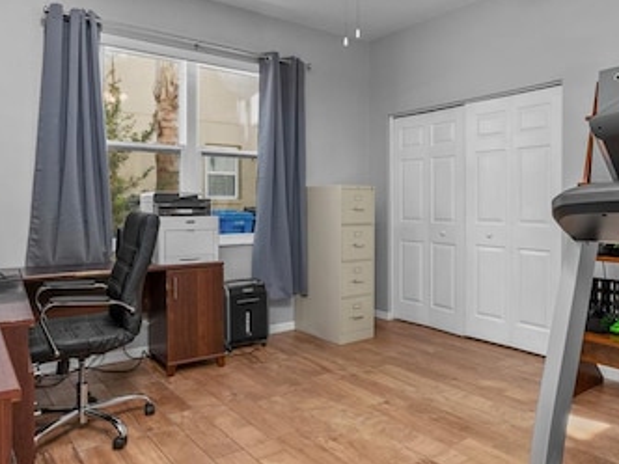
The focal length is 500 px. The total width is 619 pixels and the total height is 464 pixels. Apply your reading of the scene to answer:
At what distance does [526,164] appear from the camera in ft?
11.9

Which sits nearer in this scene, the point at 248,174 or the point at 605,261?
the point at 605,261

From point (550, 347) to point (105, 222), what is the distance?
319 cm

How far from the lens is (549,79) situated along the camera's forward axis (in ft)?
11.1

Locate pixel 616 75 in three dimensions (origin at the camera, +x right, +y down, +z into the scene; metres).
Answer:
(1.69, -0.86, 2.56)

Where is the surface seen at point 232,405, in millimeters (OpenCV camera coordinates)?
(-418, 969, 2926)

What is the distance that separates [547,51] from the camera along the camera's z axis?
3369 millimetres

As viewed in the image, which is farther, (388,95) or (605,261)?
(388,95)

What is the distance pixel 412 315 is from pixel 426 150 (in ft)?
5.10

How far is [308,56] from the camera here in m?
4.58

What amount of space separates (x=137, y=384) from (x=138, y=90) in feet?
6.99

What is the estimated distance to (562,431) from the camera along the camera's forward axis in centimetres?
106

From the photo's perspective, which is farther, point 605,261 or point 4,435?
point 605,261

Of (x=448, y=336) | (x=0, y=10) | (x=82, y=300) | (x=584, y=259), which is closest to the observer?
(x=584, y=259)

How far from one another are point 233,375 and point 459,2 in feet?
10.9

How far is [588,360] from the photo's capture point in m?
2.84

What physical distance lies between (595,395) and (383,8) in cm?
328

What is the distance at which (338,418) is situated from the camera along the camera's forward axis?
8.83 ft

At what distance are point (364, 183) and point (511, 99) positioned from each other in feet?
5.73

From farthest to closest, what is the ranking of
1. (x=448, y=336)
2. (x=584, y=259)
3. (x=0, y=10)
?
(x=448, y=336), (x=0, y=10), (x=584, y=259)

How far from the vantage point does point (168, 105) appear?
400 cm

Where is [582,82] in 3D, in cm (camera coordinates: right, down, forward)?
(184, -100, 315)

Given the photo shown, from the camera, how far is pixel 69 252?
3450mm
